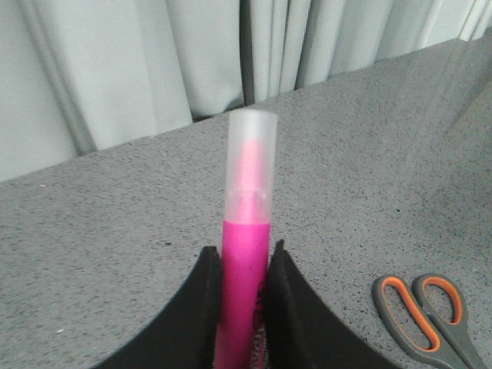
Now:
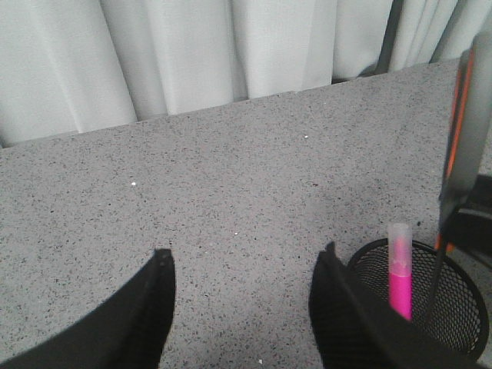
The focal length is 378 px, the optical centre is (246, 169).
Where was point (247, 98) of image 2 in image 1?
[94, 150]
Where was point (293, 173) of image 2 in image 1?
[141, 234]
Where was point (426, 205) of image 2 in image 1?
[292, 246]
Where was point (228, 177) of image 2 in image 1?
[56, 254]
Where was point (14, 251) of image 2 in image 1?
out of view
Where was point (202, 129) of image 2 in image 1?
[28, 197]
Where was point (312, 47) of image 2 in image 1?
[154, 87]
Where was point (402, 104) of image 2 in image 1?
hidden
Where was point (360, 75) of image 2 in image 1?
[226, 111]
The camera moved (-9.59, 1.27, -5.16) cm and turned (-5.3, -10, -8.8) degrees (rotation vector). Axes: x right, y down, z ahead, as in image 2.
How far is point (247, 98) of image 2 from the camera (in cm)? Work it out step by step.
Same point in image 1: (94, 150)
Lens distortion: small
With the camera's turn undone = (94, 150) rotated by (5.3, 10, 8.8) degrees = (172, 99)
Shift in x = 172 − 247 = -75 px
Pixels from centre = 172 − 246 = -74 px
Depth = (focal length × move right − pixels from centre × move ahead) / shift = (378 × (-9.59) − (-74) × (-5.16)) / (-75) = (-3625.02 − 381.84) / (-75) = -4006.86 / (-75) = 53.4 cm
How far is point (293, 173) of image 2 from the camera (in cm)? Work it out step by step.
Same point in image 1: (141, 234)
Lens distortion: small
With the camera's turn undone = (141, 234) rotated by (5.3, 10, 8.8) degrees = (204, 186)
Shift in x = 204 − 293 = -89 px
Pixels from centre = 204 − 246 = -42 px
Depth = (focal length × move right − pixels from centre × move ahead) / shift = (378 × (-9.59) − (-42) × (-5.16)) / (-89) = (-3625.02 − 216.72) / (-89) = -3841.74 / (-89) = 43.2 cm
